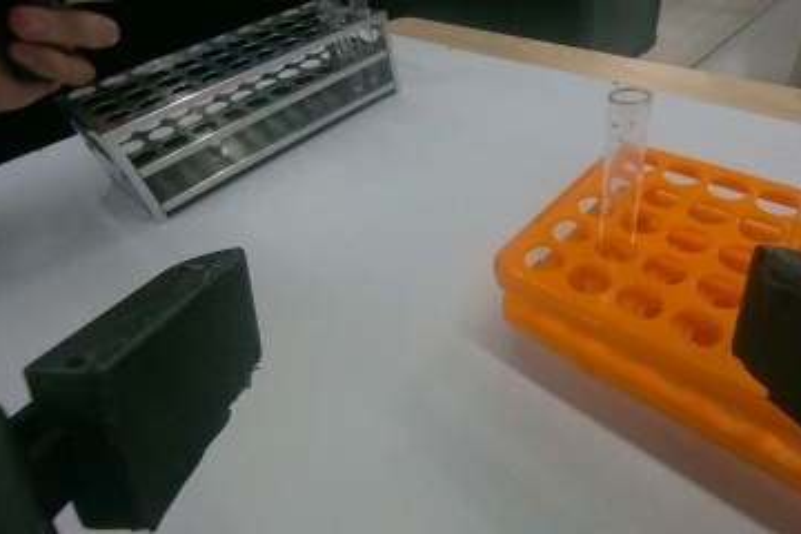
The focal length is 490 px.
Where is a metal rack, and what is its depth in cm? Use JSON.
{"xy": [183, 119], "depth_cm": 33.5}
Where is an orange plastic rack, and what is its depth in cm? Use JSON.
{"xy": [633, 312], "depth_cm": 19.1}
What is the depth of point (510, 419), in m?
0.213
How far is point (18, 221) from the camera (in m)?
0.376
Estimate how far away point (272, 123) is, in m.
0.387
